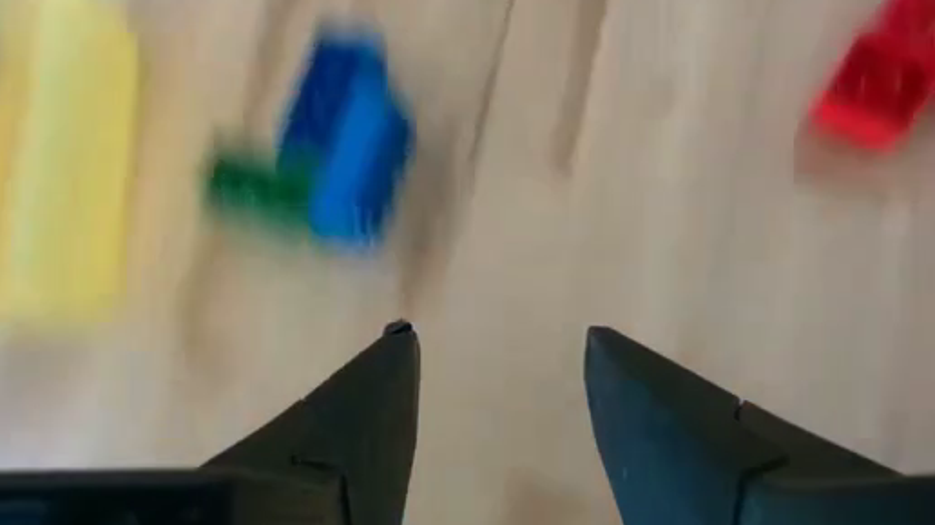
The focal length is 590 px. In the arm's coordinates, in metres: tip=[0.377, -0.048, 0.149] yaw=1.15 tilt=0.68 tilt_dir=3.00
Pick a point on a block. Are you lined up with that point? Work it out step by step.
Block: at (874, 98)
Where the gripper would land if it went straight down: (552, 394)
Offset right in the image ≈ 0.125 m
Offset up in the image ≈ 0.101 m
Image right, in the arm's axes = (cos(yaw), sin(yaw)) = (cos(1.15), sin(1.15)) = (0.408, 0.913)
Image up, in the arm's axes = (-sin(yaw), cos(yaw)) = (-0.913, 0.408)
Move = offset right · image right + offset up · image up = 0.125 · (0.408, 0.913) + 0.101 · (-0.913, 0.408) = (-0.041, 0.155) m
Target = tip + move = (0.377, -0.048) + (-0.041, 0.155) = (0.336, 0.107) m
Length of the move = √((-0.041)² + 0.155²) = 0.160 m
Lined up (within 0.02 m)? 0.160 ≥ 0.02, so no
